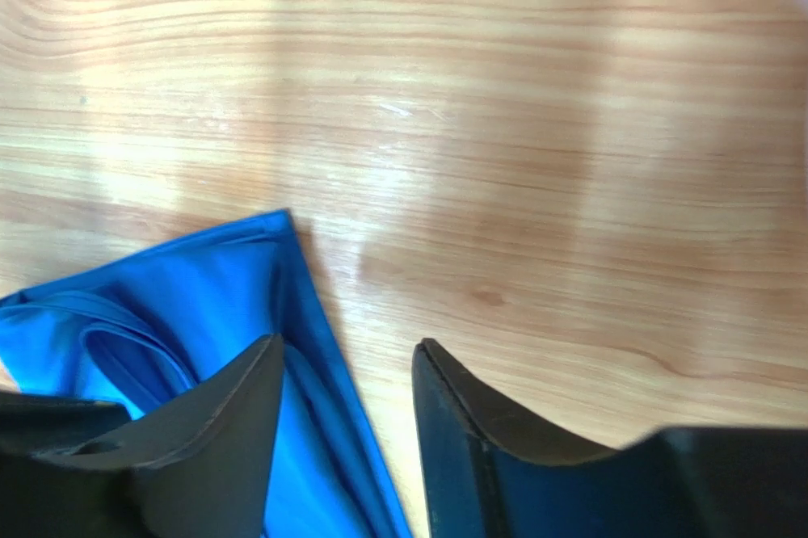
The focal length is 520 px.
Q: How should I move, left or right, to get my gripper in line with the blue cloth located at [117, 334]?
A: left
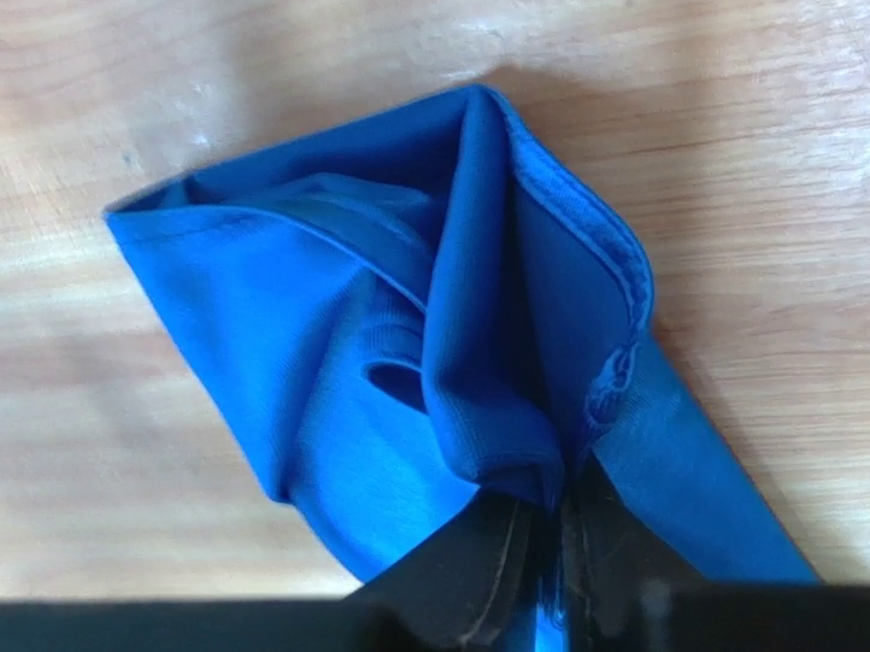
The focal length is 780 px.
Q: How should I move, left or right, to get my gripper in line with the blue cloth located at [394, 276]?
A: left
